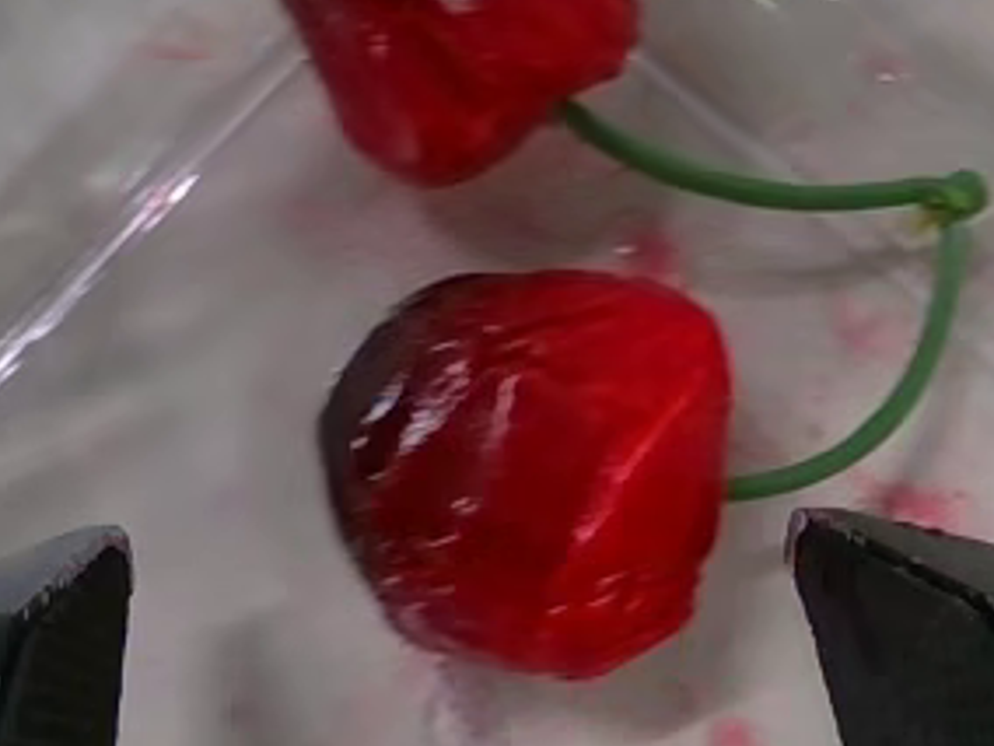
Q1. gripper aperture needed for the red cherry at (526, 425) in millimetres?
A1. 29 millimetres.

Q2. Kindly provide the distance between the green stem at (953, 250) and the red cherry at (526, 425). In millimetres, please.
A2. 45 millimetres.

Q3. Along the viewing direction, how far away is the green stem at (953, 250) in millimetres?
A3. 113 millimetres.

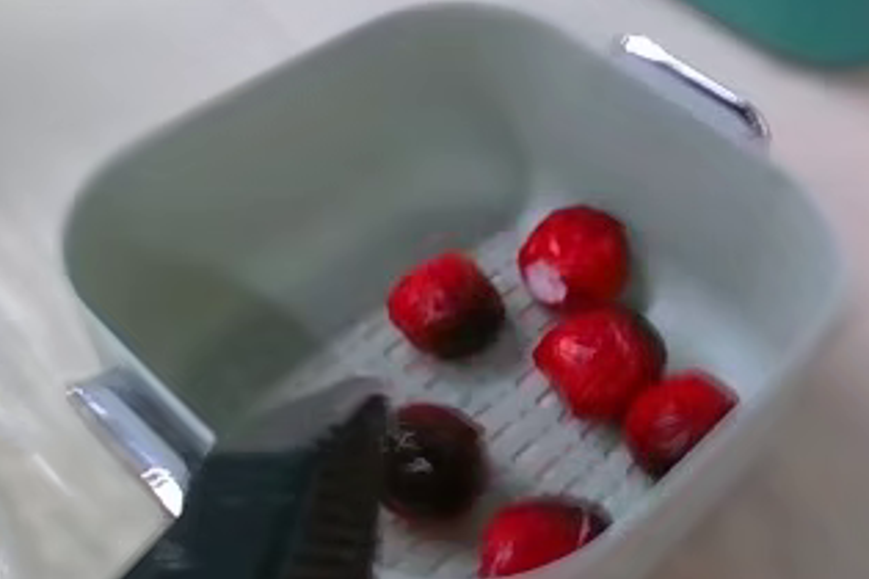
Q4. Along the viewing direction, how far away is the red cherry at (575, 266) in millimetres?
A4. 295 millimetres.

